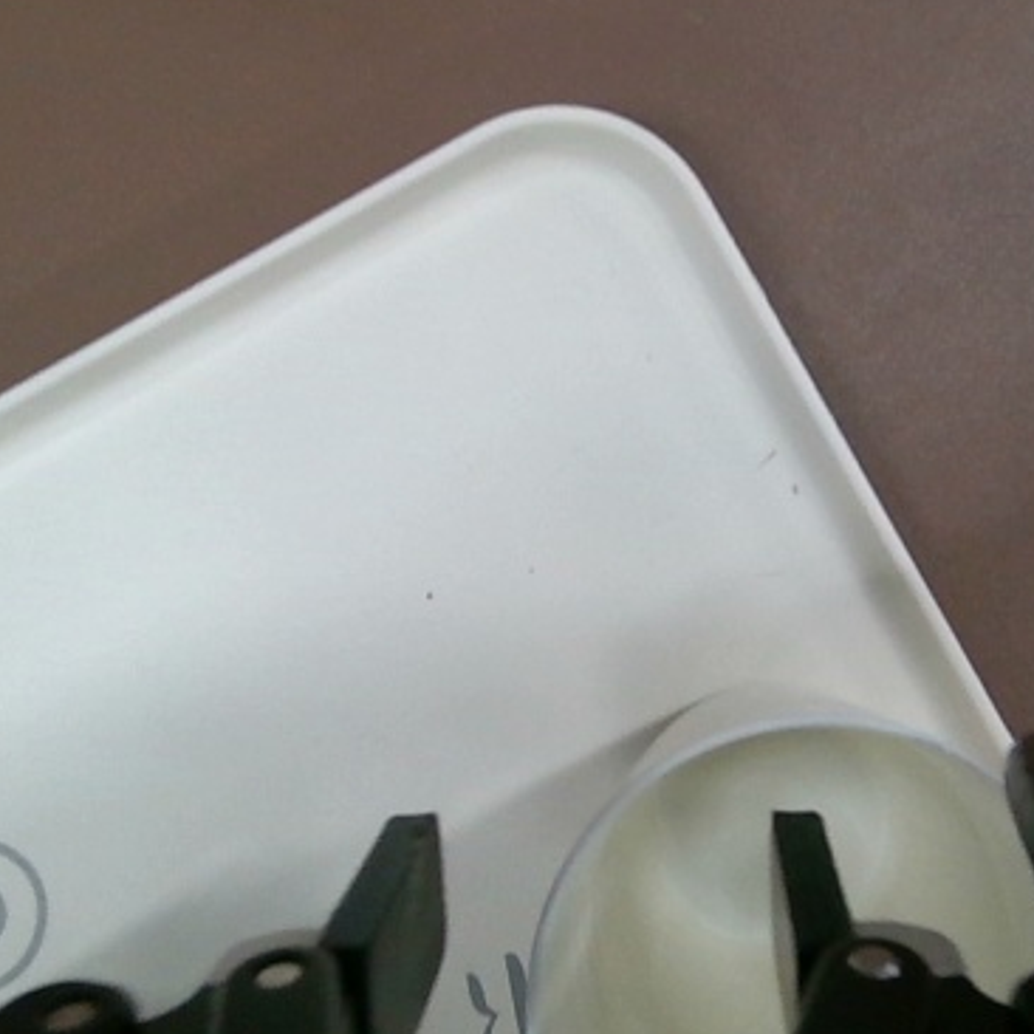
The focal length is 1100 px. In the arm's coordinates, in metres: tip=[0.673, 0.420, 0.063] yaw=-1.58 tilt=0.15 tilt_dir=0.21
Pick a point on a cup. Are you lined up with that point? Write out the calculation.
Cup: at (696, 970)
Where the gripper would land: (625, 778)
Gap right in the image ≈ 0.012 m
Gap up in the image ≈ -0.040 m
Image right, in the arm's axes = (cos(yaw), sin(yaw)) = (cos(-1.58), sin(-1.58)) = (-0.009, -1.000)
Image up, in the arm's axes = (-sin(yaw), cos(yaw)) = (1.000, -0.009)
Move = gap right · image right + gap up · image up = 0.012 · (-0.009, -1.000) + (-0.040) · (1.000, -0.009) = (-0.040, -0.012) m
Target = tip + move = (0.673, 0.420) + (-0.040, -0.012) = (0.633, 0.408) m
Length of the move = √((-0.040)² + (-0.012)²) = 0.042 m
Lined up (within 0.02 m)? 0.042 ≥ 0.02, so no
